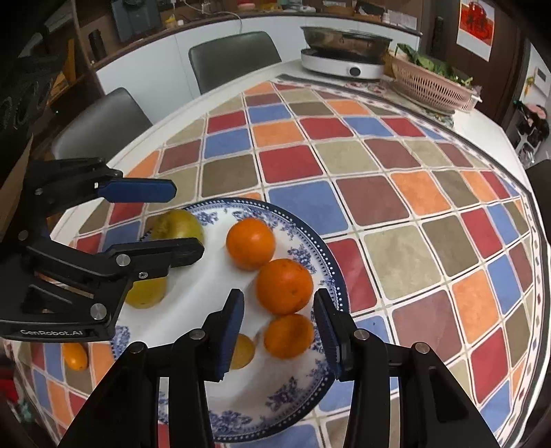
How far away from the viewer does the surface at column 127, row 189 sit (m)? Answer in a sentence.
The depth is 0.114 meters.
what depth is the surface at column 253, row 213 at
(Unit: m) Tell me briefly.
Somewhere near 0.198 meters.
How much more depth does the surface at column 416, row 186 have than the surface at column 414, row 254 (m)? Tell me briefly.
0.044 meters.
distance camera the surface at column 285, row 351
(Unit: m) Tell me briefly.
Somewhere near 0.125 meters.
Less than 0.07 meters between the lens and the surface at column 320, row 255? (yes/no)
No
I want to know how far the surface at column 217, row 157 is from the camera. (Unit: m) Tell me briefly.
Approximately 0.269 meters.
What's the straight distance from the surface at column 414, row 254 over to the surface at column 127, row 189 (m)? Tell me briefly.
approx 0.246 meters
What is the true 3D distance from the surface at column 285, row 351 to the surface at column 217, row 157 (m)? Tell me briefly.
Roughly 0.251 meters in a straight line.
